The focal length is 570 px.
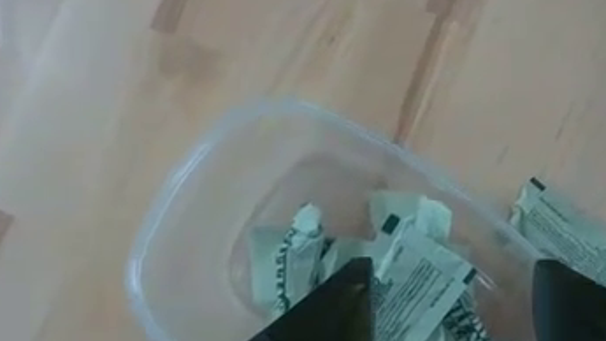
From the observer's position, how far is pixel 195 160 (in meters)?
0.24

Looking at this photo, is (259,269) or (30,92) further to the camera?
(30,92)

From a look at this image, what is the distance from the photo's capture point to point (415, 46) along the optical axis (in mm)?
226

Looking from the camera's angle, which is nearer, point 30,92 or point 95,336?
point 95,336

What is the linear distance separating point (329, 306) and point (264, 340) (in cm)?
1.3

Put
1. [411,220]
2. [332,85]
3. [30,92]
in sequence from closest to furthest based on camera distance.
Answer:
[411,220], [332,85], [30,92]

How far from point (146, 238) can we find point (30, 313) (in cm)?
5.8

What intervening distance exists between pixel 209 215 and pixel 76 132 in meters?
0.07

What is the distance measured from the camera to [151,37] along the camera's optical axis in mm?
258

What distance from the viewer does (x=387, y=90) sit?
0.23m

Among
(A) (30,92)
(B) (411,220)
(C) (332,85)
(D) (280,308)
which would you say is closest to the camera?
(B) (411,220)

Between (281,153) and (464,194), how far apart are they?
2.94 inches

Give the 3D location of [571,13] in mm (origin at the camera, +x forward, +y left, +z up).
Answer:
(210, -105, 62)

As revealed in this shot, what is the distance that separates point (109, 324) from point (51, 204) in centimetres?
5.7

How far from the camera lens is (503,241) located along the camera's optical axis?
0.20m

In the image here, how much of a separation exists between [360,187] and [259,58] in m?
0.07

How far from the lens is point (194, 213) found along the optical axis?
241 mm

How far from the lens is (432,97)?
221mm

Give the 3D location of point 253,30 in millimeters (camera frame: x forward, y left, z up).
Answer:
(246, 19, 58)

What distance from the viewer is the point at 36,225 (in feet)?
0.85

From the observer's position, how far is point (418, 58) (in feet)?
0.74

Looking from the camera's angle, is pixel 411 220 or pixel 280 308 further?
pixel 280 308

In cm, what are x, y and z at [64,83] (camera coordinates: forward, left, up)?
(26.6, 10.0, 3.7)
